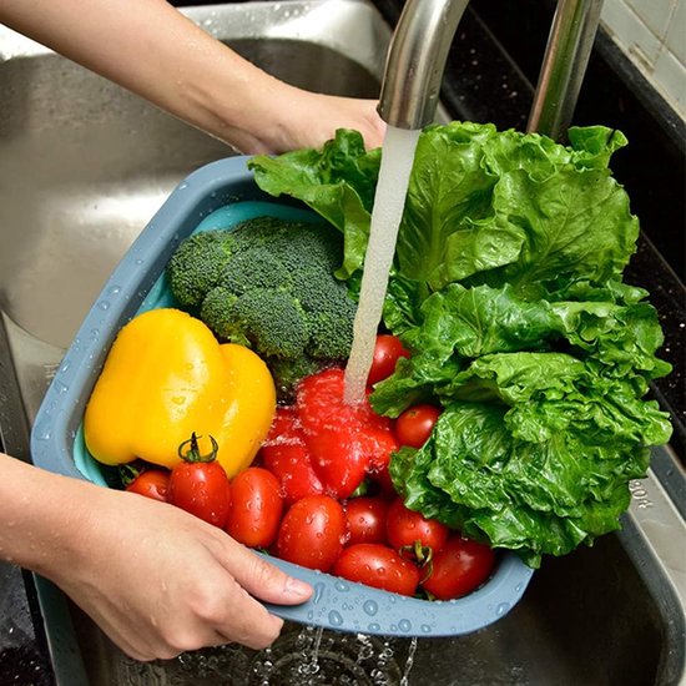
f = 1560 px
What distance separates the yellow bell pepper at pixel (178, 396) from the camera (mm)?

~752 millimeters

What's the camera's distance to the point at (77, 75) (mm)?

~1012 millimeters

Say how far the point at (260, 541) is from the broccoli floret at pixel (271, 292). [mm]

~129 millimeters

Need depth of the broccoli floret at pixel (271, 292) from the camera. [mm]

~793 millimeters

